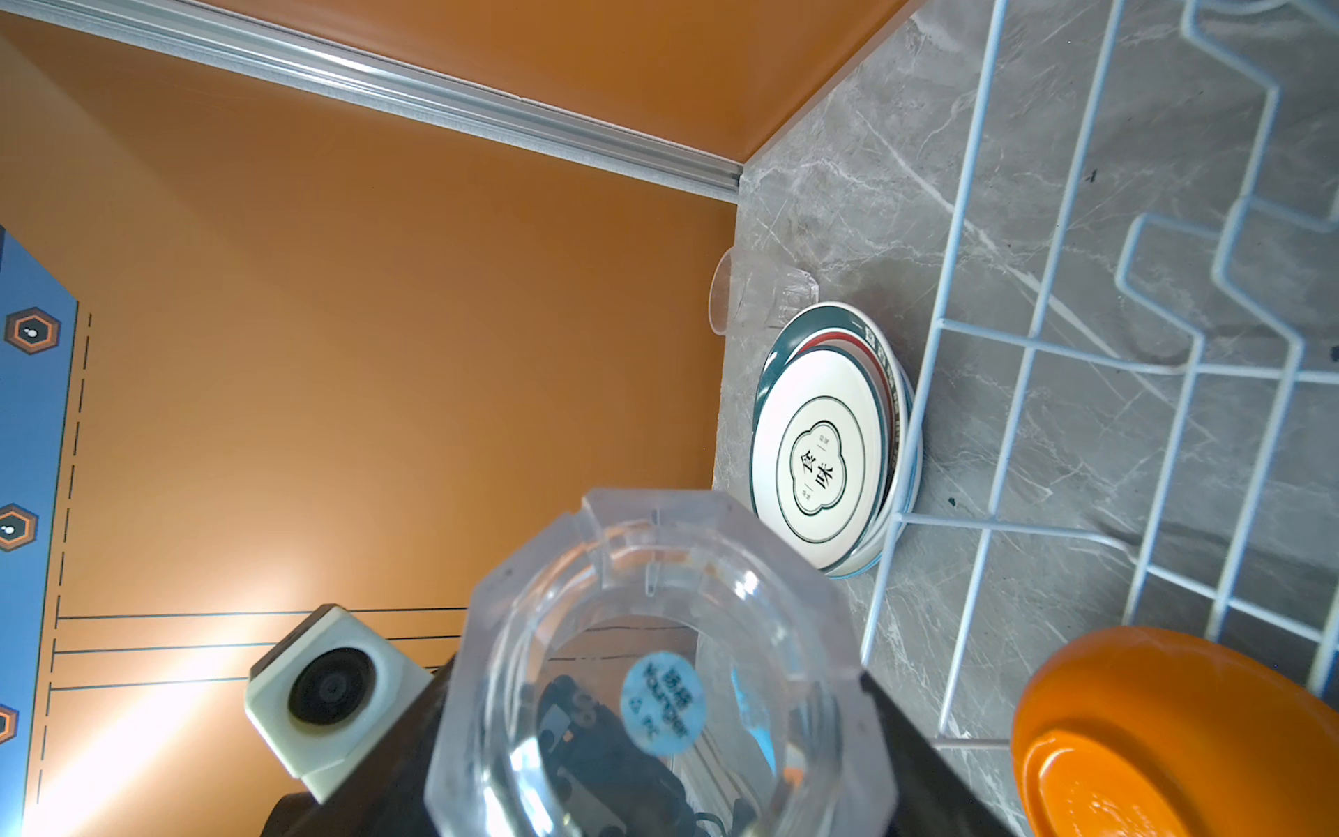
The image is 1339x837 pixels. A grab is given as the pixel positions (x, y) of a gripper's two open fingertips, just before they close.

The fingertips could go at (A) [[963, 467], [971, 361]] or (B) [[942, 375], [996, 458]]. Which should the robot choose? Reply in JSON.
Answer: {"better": "B", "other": "too_narrow"}

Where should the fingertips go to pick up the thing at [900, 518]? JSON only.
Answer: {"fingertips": [[948, 375], [1000, 390]]}

